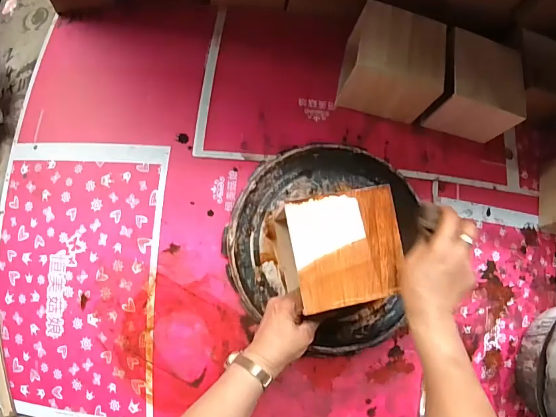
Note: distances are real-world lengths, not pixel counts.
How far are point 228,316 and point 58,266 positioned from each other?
0.266 meters

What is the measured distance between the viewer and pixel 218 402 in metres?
0.365

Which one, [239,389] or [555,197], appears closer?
[239,389]

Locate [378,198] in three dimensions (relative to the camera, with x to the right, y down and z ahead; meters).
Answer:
(0.114, -0.013, 0.458)

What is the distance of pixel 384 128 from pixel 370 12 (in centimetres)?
18.7

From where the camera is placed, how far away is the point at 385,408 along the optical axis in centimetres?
53.8

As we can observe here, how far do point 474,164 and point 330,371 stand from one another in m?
0.412

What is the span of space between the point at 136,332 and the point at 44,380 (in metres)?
0.173

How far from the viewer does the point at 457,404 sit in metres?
0.330

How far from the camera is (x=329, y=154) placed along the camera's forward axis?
598 mm

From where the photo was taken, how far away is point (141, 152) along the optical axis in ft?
1.908

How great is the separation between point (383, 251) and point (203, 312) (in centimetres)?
26.1

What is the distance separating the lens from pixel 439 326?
37.9 centimetres

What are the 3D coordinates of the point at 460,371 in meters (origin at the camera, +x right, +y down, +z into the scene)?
(0.176, 0.158, 0.348)

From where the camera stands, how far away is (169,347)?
20.78 inches

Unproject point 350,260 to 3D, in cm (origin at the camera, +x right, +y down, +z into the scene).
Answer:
(8.0, 5.7, 44.4)

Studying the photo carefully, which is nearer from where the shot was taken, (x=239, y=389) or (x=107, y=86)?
(x=239, y=389)

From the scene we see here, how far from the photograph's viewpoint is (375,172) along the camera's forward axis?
60.1 cm

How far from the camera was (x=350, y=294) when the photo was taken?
0.438 meters

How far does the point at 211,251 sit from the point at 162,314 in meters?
0.113
